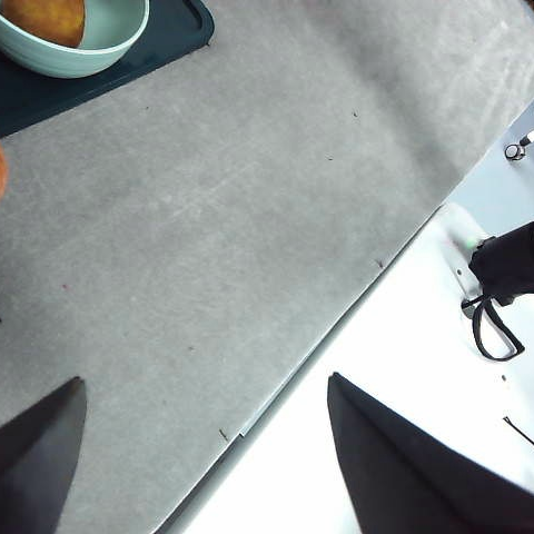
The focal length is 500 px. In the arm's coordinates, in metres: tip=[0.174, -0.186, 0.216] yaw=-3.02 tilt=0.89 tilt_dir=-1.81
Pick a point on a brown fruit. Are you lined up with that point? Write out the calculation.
Brown fruit: pixel (56, 21)
Going straight down, the gripper lands at: (72, 463)
Error right in the image ≈ -0.052 m
Error up in the image ≈ 0.262 m
Image right, in the arm's axes = (cos(yaw), sin(yaw)) = (cos(-3.02), sin(-3.02)) = (-0.993, -0.121)
Image up, in the arm's axes = (-sin(yaw), cos(yaw)) = (0.121, -0.993)
Move = error right × image right + error up × image up = -0.052 × (-0.993, -0.121) + 0.262 × (0.121, -0.993) = (0.083, -0.254) m
Goal = tip + move = (0.174, -0.186) + (0.083, -0.254) = (0.257, -0.440) m
Length of the move = √(0.083² + (-0.254)²) = 0.267 m
Lined up (within 0.02 m)? 0.267 ≥ 0.02, so no
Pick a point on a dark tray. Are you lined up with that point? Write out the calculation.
Dark tray: pixel (13, 97)
Going straight down, the gripper lands at: (72, 463)
Error right in the image ≈ -0.069 m
Error up in the image ≈ 0.228 m
Image right, in the arm's axes = (cos(yaw), sin(yaw)) = (cos(-3.02), sin(-3.02)) = (-0.993, -0.121)
Image up, in the arm's axes = (-sin(yaw), cos(yaw)) = (0.121, -0.993)
Move = error right × image right + error up × image up = -0.069 × (-0.993, -0.121) + 0.228 × (0.121, -0.993) = (0.096, -0.218) m
Goal = tip + move = (0.174, -0.186) + (0.096, -0.218) = (0.270, -0.404) m
Length of the move = √(0.096² + (-0.218)²) = 0.238 m
Lined up (within 0.02 m)? 0.238 ≥ 0.02, so no
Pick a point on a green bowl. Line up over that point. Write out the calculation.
Green bowl: pixel (115, 22)
Going straight down, the gripper lands at: (72, 463)
Error right in the image ≈ -0.012 m (measured in the arm's xy plane; from this camera angle, the point appears right of the landing spot)
Error up in the image ≈ 0.297 m
Image right, in the arm's axes = (cos(yaw), sin(yaw)) = (cos(-3.02), sin(-3.02)) = (-0.993, -0.121)
Image up, in the arm's axes = (-sin(yaw), cos(yaw)) = (0.121, -0.993)
Move = error right × image right + error up × image up = -0.012 × (-0.993, -0.121) + 0.297 × (0.121, -0.993) = (0.048, -0.293) m
Goal = tip + move = (0.174, -0.186) + (0.048, -0.293) = (0.222, -0.479) m
Length of the move = √(0.048² + (-0.293)²) = 0.297 m
Lined up to begin with (within 0.02 m)? 0.297 ≥ 0.02, so no
